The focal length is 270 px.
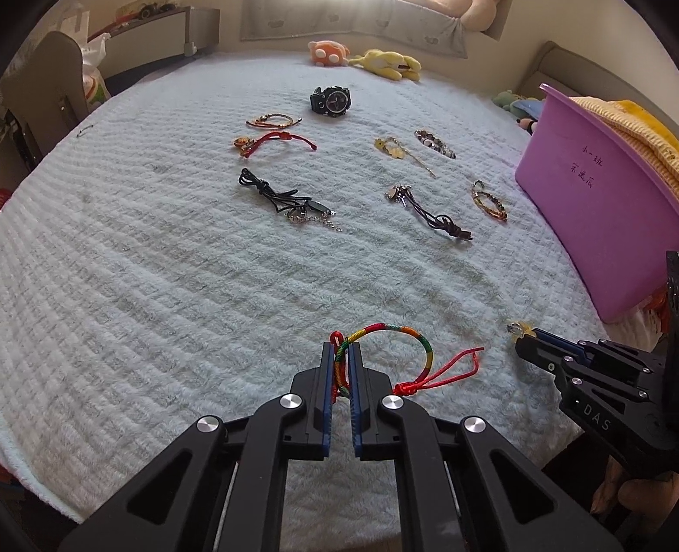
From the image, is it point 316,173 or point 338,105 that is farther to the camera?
point 338,105

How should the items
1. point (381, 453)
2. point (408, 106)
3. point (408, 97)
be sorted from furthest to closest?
point (408, 97) → point (408, 106) → point (381, 453)

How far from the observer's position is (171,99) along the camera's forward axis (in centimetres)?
38.8

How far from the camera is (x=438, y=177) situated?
0.985ft

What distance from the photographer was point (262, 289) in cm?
16.8

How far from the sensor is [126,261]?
16.0 cm

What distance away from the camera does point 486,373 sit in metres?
0.155

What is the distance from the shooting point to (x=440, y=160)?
329 millimetres

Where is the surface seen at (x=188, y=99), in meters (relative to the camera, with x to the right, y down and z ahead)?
(-0.306, -0.362, 0.388)

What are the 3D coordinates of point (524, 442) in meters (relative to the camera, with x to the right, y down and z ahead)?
(0.133, 0.119, 0.128)

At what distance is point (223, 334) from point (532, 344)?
207 mm

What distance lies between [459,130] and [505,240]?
1.152 ft

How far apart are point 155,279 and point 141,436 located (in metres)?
0.108

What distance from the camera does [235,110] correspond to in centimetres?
35.3

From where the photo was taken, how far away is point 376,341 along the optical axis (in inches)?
6.26

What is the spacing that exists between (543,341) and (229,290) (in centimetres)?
21.8

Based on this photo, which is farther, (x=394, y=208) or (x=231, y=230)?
(x=394, y=208)

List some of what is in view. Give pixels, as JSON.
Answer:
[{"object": "purple bin", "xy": [600, 201]}, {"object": "rainbow cord bracelet", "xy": [397, 336]}]
